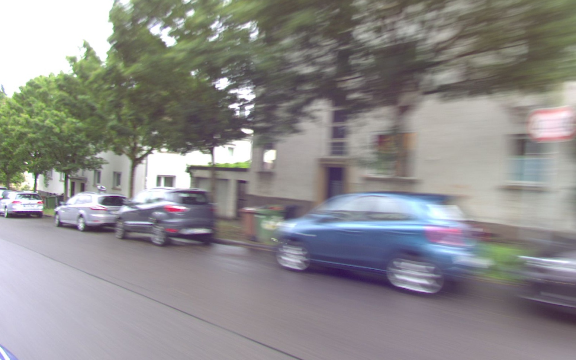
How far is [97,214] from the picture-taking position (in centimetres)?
1413

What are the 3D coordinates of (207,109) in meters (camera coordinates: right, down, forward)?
(-2.90, -2.47, 13.51)

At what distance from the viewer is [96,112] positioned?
17131mm

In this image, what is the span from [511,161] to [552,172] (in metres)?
1.02

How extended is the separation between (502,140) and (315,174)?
6823mm

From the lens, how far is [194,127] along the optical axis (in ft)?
42.3

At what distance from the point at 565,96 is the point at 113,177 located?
1100 inches

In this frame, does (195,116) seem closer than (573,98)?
No

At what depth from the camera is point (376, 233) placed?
5.69 meters

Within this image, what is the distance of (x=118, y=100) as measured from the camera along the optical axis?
1607cm

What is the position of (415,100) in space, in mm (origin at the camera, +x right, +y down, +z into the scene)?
(3033, -1834, 8696)

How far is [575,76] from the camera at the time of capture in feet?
20.4

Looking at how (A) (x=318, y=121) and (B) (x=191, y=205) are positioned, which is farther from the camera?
(A) (x=318, y=121)

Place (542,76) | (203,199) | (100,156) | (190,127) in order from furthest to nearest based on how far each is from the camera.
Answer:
(100,156) > (190,127) > (203,199) > (542,76)

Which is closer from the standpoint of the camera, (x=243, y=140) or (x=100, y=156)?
(x=243, y=140)

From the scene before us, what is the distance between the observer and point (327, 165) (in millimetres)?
14229

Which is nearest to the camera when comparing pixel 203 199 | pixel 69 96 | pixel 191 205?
pixel 191 205

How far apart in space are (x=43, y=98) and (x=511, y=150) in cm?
2552

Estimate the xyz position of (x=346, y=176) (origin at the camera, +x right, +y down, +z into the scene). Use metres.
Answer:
(2.22, -0.15, 14.01)

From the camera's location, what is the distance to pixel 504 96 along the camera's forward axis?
8719mm

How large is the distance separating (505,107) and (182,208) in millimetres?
9400

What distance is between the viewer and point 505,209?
33.1 feet

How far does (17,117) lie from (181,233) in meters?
20.2
